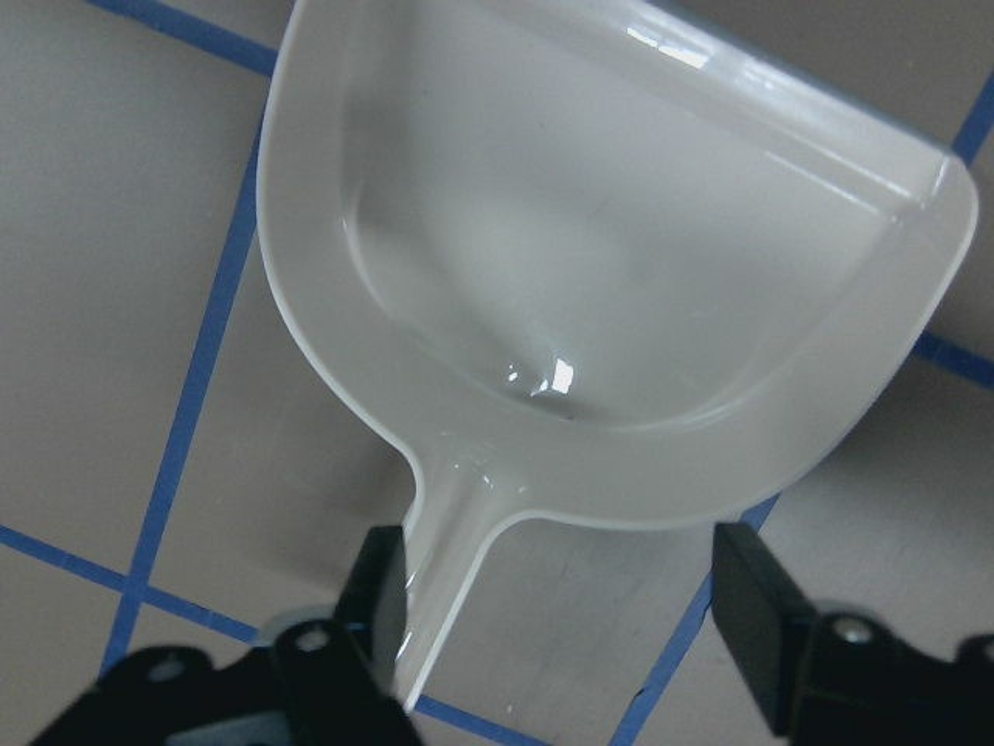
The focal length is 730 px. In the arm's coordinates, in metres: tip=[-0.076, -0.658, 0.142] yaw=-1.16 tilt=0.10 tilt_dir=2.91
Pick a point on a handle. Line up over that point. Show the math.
Handle: pixel (451, 577)
Spot straight below the gripper: (565, 373)
Error right in the image ≈ -0.038 m
Error up in the image ≈ -0.053 m
Image right, in the arm's axes = (cos(yaw), sin(yaw)) = (cos(-1.16), sin(-1.16)) = (0.399, -0.917)
Image up, in the arm's axes = (-sin(yaw), cos(yaw)) = (0.917, 0.399)
Move = error right × image right + error up × image up = -0.038 × (0.399, -0.917) + (-0.053) × (0.917, 0.399) = (-0.064, 0.014) m
Goal = tip + move = (-0.076, -0.658) + (-0.064, 0.014) = (-0.140, -0.644) m
Distance to move = √((-0.064)² + 0.014²) = 0.066 m
Already lined up (within 0.02 m)? 0.066 ≥ 0.02, so no
